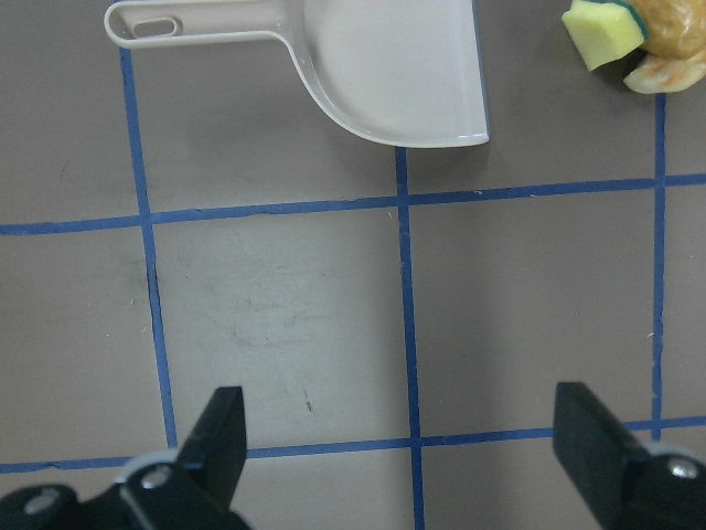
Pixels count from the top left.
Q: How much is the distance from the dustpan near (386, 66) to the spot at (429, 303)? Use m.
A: The 3D distance between the dustpan near (386, 66) and the spot at (429, 303) comes to 0.217 meters.
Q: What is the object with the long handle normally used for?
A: Collecting swept-up dirt
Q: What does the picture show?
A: A white dustpan and some food-like items, one yellow and one brown, sit on a grey surface marked with a grid of blue lines, with two black gripper fingers at the bottom.
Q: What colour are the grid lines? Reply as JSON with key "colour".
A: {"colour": "blue"}
